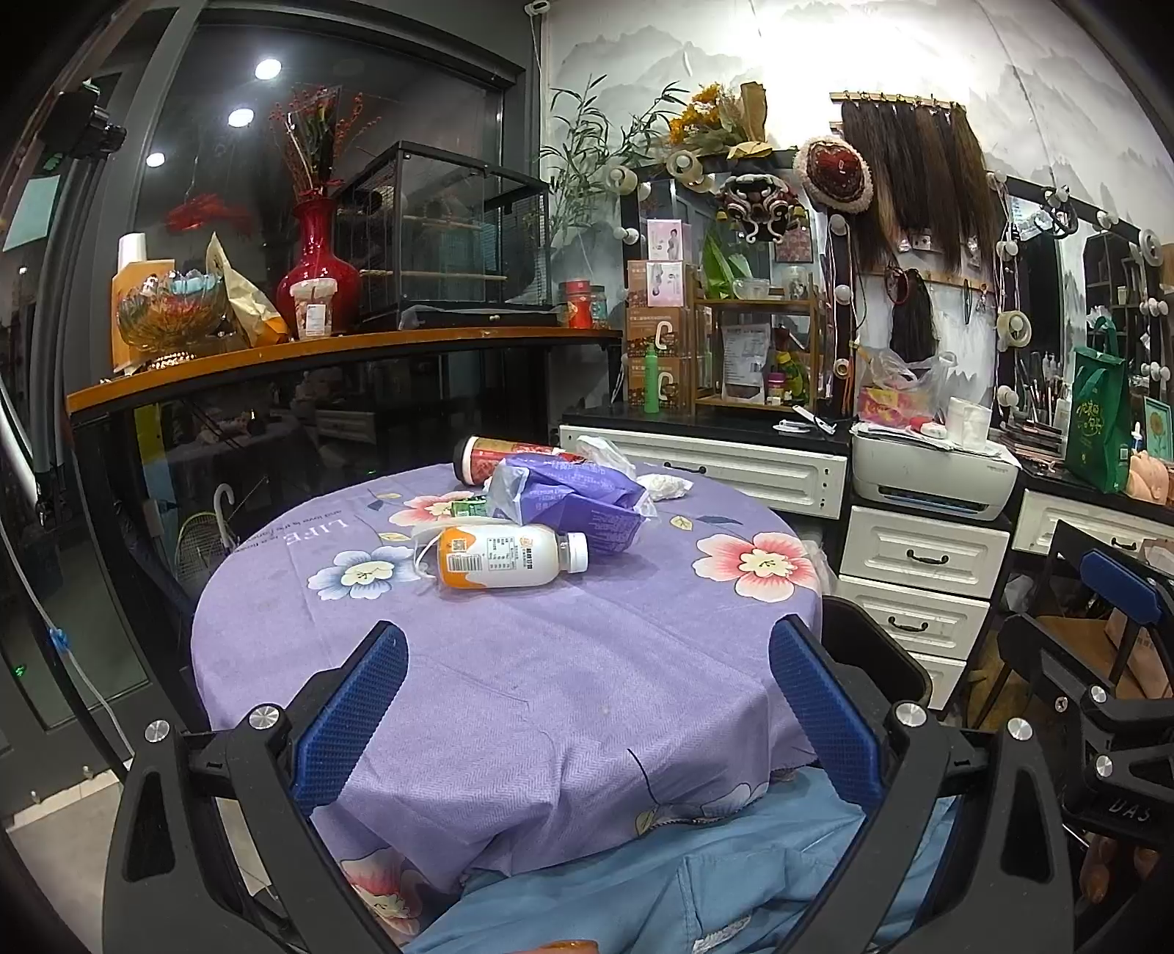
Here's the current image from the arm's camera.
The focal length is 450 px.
**Question:** If a cover slid in from the right edge of the image, would the purple package be hidden before or after the red vase?
**Answer:** before

**Question:** To tow the purple package farther from the red vase, which way should the robot drag it, left or right?
**Answer:** right

**Question:** If a torch held at the camera lights two identical objects, which ends up lit more strongly, the red vase or the purple package?
**Answer:** the purple package

